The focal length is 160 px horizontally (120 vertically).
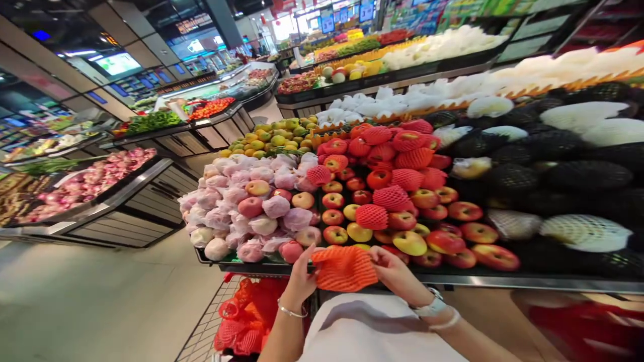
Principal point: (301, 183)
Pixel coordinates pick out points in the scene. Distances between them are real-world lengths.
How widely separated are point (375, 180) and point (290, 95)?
2409mm

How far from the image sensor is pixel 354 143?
592 millimetres

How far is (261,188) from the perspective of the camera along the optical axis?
0.581 m

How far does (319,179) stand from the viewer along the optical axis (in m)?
0.539

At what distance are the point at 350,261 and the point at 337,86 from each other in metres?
2.657

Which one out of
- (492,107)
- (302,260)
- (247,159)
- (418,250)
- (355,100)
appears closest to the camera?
(302,260)

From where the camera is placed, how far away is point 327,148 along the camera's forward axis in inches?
24.35

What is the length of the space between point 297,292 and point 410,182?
441 mm

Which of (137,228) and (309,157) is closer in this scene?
(309,157)

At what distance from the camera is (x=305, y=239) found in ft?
1.590

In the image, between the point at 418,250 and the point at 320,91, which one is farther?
the point at 320,91

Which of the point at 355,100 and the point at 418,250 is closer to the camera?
the point at 418,250

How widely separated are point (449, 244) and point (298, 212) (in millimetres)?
383

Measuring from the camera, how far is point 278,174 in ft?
2.093

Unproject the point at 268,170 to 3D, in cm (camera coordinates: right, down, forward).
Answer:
(-13.5, -6.9, 65.2)

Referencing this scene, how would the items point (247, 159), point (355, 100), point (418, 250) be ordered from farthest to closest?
1. point (355, 100)
2. point (247, 159)
3. point (418, 250)

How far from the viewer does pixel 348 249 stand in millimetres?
306

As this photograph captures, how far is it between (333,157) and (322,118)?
0.639 meters

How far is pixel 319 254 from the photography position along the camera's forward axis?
300 mm

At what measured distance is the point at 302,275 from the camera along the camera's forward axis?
29.3cm

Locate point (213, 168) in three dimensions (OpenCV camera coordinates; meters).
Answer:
(-0.433, -0.100, 0.788)

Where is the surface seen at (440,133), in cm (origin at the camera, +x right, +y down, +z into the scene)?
(44.7, -21.1, 50.5)

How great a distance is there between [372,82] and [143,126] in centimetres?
414.6
